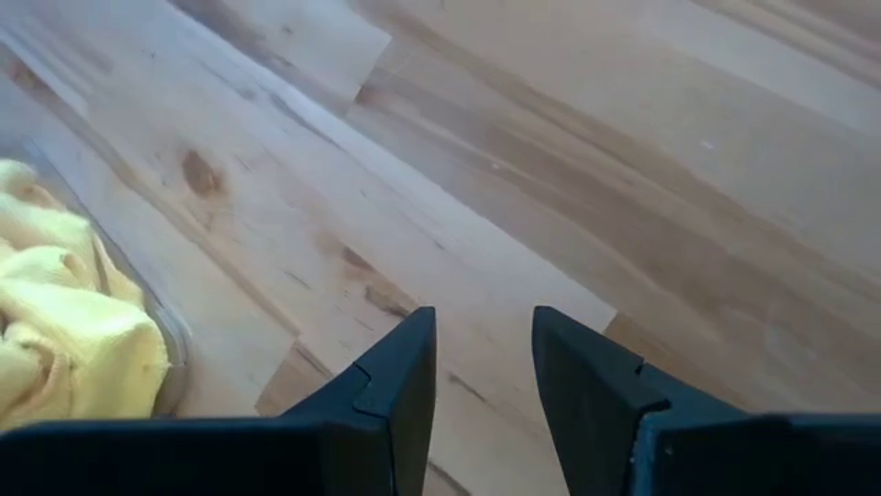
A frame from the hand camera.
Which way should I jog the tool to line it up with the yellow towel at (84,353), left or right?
Left
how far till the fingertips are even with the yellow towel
5.6 cm
